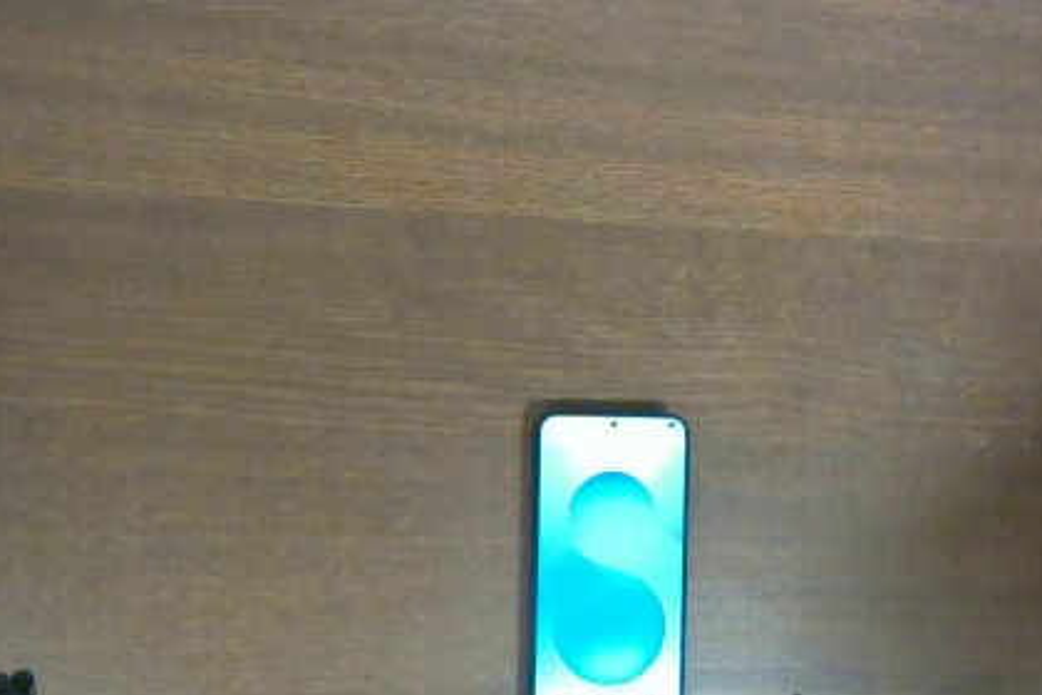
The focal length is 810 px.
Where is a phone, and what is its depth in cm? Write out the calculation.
Position in the image: (609, 661)
Edges: (533, 575), (684, 577)
Size in the image = √((684 − 533)² + (577 − 575)²) = 151 px
True size ≈ 7.5 cm
Distance = focal length × true size / size in the image = 810 × 7.5 / 151 = 40.2 cm
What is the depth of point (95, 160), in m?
0.372
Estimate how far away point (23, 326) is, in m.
0.368
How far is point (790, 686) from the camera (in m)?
0.409
